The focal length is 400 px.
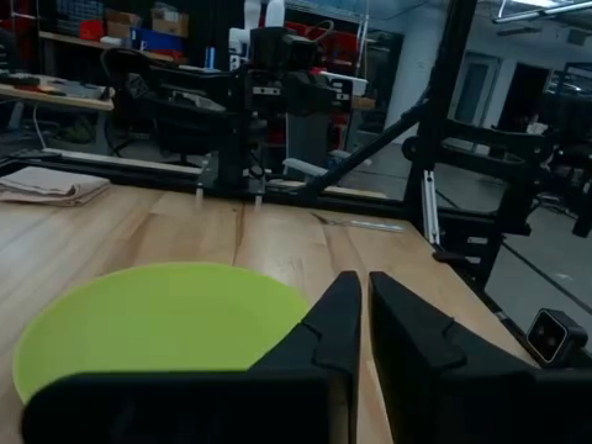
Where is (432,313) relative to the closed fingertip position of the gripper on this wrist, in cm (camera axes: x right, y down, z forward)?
(0.8, -0.2, -3.1)

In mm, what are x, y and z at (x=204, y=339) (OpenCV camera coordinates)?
(-84, 109, 378)

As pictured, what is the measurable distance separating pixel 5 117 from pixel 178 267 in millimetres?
4055

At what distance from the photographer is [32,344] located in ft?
1.065

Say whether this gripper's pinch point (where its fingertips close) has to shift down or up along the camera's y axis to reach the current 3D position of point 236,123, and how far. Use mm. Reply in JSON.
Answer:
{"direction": "up", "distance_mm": 190}

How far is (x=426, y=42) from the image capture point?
15.472 feet

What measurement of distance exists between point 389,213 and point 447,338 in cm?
77.7

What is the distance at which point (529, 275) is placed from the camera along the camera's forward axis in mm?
2601

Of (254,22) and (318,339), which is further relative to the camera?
(254,22)

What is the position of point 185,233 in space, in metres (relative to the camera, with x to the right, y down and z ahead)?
(-0.162, 0.018, 0.609)

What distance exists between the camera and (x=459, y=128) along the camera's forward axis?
74.8cm

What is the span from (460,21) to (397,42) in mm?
4569

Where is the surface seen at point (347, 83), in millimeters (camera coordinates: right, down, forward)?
(86, -231, 663)

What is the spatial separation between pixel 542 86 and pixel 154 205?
538.3 cm

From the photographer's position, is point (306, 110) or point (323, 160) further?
point (323, 160)

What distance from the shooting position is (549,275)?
266.2cm

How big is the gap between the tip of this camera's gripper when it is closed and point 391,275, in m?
0.484

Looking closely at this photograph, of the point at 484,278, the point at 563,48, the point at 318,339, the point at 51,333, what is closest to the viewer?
the point at 318,339

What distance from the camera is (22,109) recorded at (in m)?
3.620

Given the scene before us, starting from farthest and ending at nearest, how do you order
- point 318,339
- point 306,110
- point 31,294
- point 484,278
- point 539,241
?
point 539,241
point 484,278
point 306,110
point 31,294
point 318,339

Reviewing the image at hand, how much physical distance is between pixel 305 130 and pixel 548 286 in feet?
6.201

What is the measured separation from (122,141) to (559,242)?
4087 mm

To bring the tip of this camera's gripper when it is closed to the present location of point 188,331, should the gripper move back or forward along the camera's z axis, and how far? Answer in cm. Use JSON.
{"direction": "forward", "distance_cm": 27.8}

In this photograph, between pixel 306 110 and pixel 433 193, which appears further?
pixel 433 193

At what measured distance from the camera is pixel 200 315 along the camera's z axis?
41.1 cm

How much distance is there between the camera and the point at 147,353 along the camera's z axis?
0.350m

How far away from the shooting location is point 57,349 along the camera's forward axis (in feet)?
1.083
